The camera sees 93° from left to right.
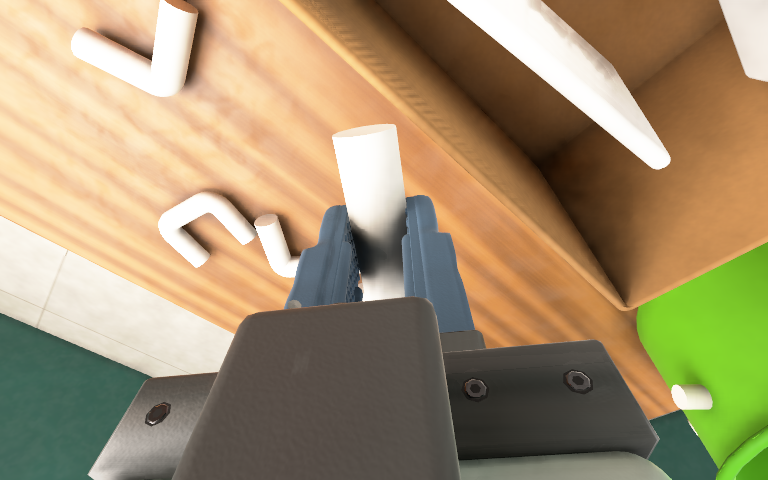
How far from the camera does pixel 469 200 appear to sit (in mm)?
448

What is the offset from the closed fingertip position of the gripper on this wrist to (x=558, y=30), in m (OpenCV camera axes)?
(0.106, -0.121, 0.061)

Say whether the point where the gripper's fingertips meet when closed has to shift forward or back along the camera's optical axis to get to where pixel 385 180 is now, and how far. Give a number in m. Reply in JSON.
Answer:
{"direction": "back", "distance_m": 0.027}

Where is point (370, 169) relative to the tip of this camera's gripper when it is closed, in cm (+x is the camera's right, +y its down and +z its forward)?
(-0.4, -2.0, -3.0)

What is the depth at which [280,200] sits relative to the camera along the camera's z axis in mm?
465

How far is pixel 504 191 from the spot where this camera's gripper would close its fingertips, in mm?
80

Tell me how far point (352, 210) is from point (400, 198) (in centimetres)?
1.9

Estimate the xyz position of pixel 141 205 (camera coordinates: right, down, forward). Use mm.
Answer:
(-323, -46, 483)

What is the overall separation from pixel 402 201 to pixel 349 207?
2.1 cm

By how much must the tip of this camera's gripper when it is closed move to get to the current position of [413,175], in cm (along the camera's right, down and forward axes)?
(3.6, -7.2, 27.4)

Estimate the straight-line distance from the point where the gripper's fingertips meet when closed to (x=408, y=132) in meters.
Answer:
0.270

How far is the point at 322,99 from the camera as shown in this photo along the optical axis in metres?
0.386

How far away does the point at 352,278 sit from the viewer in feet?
0.446

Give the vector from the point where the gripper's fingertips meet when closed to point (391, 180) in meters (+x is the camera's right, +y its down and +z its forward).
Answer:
(0.004, -0.016, -0.026)

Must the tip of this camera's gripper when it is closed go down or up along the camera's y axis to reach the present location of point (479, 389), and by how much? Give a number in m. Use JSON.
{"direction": "down", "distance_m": 0.032}

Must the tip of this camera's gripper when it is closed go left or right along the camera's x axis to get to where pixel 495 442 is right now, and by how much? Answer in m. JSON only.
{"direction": "right", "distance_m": 0.018}

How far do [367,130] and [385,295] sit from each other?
0.216 feet

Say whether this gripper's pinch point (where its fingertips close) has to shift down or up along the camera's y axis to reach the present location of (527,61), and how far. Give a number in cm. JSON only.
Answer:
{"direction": "up", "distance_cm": 7.7}

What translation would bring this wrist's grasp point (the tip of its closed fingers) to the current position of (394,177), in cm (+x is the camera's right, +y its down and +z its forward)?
(0.5, -1.8, -2.5)

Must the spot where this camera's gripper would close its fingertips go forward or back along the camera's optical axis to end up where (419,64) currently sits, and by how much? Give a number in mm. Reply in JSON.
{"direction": "forward", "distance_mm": 114}
